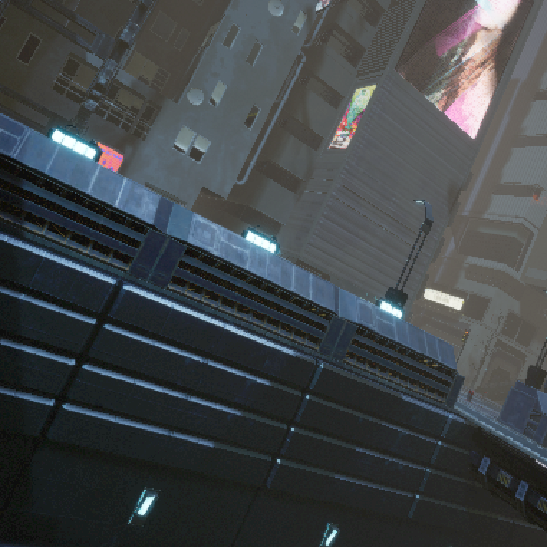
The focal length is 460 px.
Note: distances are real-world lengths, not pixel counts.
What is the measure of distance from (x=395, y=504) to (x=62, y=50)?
21.9m

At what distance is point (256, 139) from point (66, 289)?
744 inches

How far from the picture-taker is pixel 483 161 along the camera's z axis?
53.8 metres

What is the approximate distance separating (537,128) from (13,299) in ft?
182

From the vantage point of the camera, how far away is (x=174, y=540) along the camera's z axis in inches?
494

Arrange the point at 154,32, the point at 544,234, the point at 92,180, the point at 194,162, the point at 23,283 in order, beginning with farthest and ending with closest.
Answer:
the point at 544,234, the point at 154,32, the point at 194,162, the point at 92,180, the point at 23,283

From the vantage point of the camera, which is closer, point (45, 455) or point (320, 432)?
point (45, 455)

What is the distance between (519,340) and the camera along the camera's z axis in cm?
5093

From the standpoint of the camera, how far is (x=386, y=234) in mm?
28042

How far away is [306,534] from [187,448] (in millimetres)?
5316

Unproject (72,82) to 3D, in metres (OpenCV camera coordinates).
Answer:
(-9.08, -8.67, 19.54)

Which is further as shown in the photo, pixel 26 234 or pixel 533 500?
pixel 533 500

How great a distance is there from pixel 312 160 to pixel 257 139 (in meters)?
3.84

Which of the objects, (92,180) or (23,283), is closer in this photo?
(23,283)

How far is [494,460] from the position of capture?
1684 cm

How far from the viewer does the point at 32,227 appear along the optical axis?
31.0 feet

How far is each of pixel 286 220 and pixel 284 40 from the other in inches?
407

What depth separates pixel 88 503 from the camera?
11.2 m

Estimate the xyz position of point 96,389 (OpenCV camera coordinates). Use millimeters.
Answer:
(-3908, 2479, 10473)

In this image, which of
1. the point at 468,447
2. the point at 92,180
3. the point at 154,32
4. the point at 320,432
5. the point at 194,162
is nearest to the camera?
the point at 92,180

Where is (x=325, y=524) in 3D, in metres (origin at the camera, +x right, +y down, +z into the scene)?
(1.52, 7.36, 14.94)

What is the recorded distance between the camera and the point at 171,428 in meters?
11.8

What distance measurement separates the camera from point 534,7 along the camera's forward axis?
3002 cm
